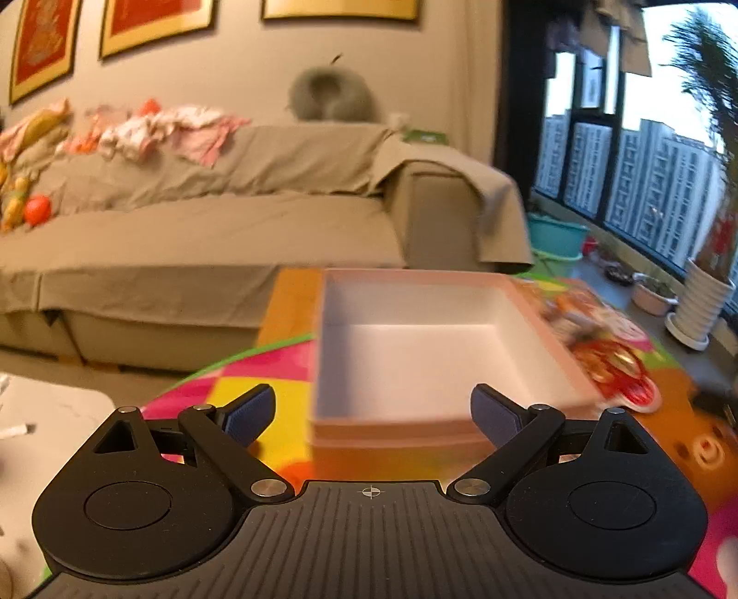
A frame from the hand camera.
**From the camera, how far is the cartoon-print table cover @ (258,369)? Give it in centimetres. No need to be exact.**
31 cm.

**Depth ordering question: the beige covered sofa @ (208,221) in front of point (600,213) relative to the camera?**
Yes.

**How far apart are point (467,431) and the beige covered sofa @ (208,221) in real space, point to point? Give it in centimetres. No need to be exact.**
95 cm.

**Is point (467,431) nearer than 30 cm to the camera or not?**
Yes.

